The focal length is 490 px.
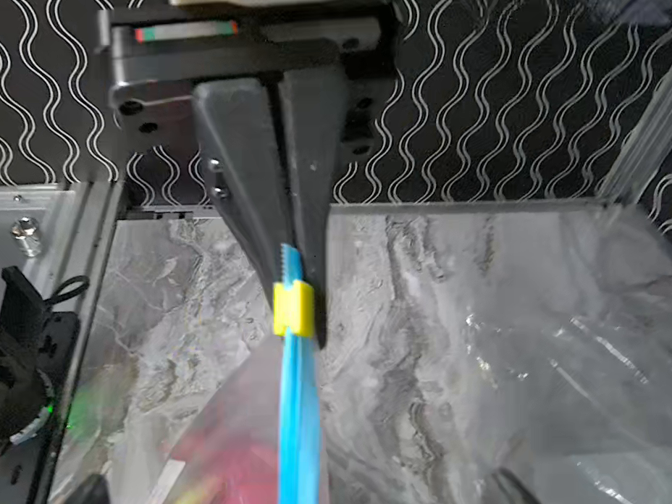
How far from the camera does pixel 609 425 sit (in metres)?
0.501

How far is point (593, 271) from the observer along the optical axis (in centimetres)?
62.7

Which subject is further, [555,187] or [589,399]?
[555,187]

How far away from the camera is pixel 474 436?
0.477 meters

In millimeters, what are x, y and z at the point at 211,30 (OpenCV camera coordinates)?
(-40, -65, 148)

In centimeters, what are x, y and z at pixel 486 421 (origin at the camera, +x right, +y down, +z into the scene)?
(14.2, 15.0, 48.8)

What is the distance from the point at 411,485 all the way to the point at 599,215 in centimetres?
45.6

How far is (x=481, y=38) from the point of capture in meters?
0.577

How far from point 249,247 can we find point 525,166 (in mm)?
662

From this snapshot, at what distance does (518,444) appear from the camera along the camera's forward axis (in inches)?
18.77

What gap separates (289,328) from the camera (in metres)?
0.137

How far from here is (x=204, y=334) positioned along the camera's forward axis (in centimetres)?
51.0

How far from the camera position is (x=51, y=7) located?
1.520ft

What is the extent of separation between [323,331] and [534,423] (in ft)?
1.367

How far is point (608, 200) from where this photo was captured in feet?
2.513

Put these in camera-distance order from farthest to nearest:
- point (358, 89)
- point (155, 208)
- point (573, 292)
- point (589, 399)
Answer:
point (155, 208) → point (573, 292) → point (589, 399) → point (358, 89)

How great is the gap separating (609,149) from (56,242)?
2.499ft

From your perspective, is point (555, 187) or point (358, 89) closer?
point (358, 89)

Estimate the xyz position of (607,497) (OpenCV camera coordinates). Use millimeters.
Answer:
(236, 199, 457)

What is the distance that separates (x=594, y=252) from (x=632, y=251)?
52 mm

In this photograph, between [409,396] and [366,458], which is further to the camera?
[409,396]

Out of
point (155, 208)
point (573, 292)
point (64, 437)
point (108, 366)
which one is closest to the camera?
point (64, 437)

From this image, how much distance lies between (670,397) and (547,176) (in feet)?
1.092
